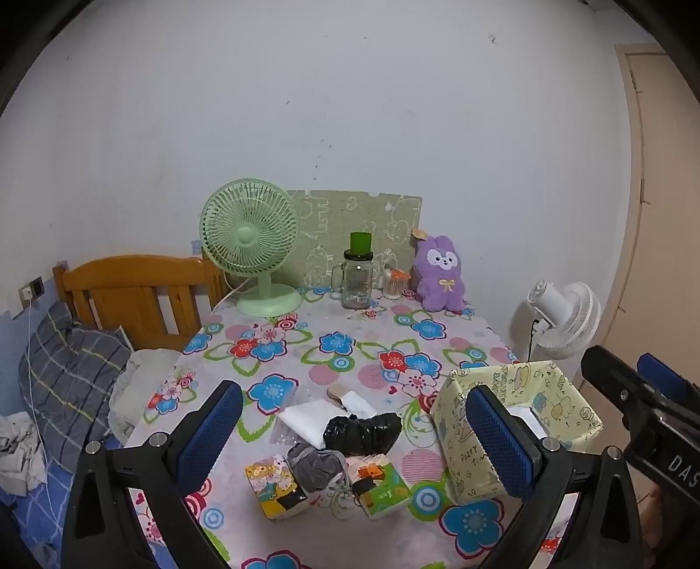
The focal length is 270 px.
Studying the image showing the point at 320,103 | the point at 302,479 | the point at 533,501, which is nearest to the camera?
the point at 533,501

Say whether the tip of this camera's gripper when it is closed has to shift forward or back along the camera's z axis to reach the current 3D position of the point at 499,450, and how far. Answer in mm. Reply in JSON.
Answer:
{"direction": "back", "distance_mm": 56}

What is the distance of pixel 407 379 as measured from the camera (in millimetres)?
449

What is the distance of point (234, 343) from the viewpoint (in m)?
0.515

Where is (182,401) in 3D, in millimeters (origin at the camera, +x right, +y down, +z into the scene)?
(-279, 155, 356)

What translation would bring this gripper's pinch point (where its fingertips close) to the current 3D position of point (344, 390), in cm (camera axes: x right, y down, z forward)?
(-1.3, 9.2, 26.2)

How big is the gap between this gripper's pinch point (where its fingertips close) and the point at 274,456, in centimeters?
22.2

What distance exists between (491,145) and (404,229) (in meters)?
0.394

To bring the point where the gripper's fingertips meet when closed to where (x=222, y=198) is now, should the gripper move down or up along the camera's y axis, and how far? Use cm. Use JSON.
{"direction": "up", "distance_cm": 24.6}

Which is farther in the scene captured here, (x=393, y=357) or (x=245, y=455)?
(x=393, y=357)

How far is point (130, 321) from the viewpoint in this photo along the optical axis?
75.0cm

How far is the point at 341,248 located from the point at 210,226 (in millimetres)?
378

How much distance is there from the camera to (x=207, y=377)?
0.411 meters

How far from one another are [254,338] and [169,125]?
0.691 m

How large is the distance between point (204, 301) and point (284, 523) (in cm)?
73.3

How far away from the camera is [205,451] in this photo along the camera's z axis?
73 mm

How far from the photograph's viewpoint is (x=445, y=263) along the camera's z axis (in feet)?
2.238

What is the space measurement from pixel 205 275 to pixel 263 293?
22.0 cm

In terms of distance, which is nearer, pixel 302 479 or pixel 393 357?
pixel 302 479

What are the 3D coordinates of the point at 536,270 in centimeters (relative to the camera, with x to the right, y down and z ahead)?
(67.4, -13.1, 82.0)

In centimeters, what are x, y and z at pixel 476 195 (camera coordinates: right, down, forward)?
(36.9, -33.1, 70.0)

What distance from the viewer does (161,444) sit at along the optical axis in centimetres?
6.0

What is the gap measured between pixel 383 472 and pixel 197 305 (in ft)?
2.533

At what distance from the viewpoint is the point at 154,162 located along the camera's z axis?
22.28 inches

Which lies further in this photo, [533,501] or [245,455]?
[245,455]

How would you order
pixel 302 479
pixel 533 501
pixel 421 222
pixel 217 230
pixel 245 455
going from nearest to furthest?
pixel 533 501 → pixel 302 479 → pixel 245 455 → pixel 217 230 → pixel 421 222

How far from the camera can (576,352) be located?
619 mm
